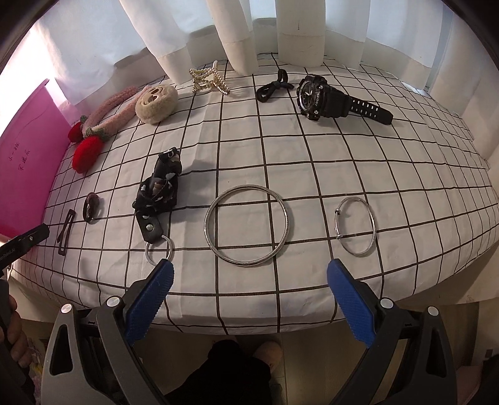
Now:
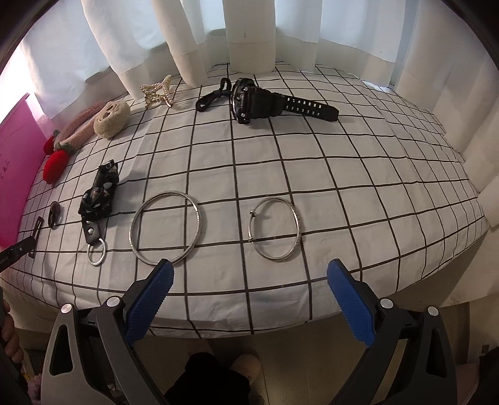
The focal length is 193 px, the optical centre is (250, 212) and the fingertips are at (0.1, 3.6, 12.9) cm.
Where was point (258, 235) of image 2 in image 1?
[343, 232]
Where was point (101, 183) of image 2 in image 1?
[163, 173]
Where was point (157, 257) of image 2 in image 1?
[241, 255]
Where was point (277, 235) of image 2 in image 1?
[358, 232]
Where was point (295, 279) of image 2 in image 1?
[372, 272]
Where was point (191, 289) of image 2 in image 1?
[284, 286]
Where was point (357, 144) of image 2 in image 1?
[409, 149]
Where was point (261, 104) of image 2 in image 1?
[334, 104]
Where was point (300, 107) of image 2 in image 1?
[360, 108]
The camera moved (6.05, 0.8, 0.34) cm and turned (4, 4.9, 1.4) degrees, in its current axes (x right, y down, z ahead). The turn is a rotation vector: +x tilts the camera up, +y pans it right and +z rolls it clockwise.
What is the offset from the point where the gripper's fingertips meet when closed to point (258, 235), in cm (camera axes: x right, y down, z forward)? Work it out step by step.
In image 1: (343, 232)
Lens distortion: too large to triangulate
Depth ≈ 15.3 cm
Right of the camera = (x - centre x) * depth / focal length = (258 - 250) * 15.3 / 193 = 0.6 cm
Down from the camera = (y - centre y) * depth / focal length = (235 - 212) * 15.3 / 193 = 1.8 cm
From the fingertips = (right, down, depth) - fingertips = (0.6, 1.8, 15.3) - (0.1, 3.6, 12.9) = (0.5, -1.8, 2.4) cm
Between the fingers? no
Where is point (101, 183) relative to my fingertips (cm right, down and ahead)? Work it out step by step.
In image 1: (163, 173)
Lens distortion: too large to triangulate
Depth ≈ 15.6 cm
Right of the camera ≈ -15.7 cm
Down from the camera ≈ -3.1 cm
From the fingertips = (right, down, depth) - fingertips = (-15.7, -3.1, 15.6) - (0.1, 3.6, 12.9) = (-15.8, -6.7, 2.7) cm
Between the fingers? no
